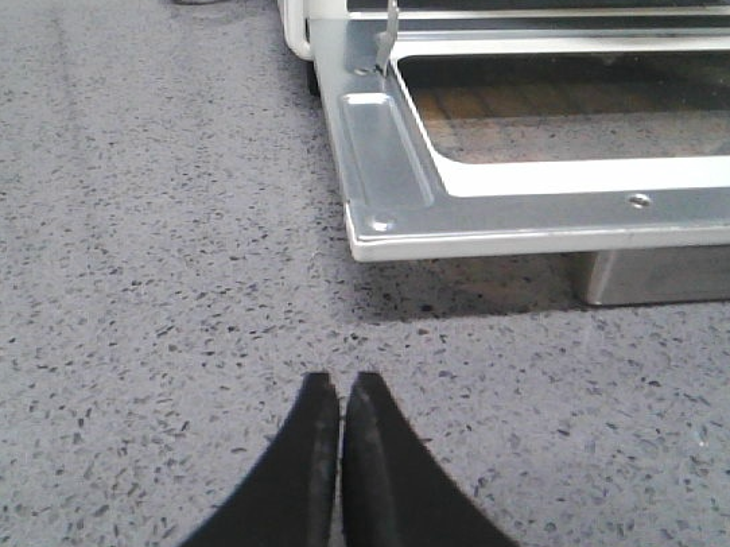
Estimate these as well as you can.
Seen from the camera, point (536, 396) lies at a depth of 17.8 centimeters.
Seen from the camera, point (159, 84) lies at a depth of 33.4 centimeters.
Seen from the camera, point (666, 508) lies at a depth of 15.4 centimeters.
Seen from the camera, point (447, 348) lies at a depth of 19.0 centimeters.
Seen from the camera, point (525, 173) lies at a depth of 20.0 centimeters.
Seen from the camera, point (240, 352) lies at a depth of 18.7 centimeters.
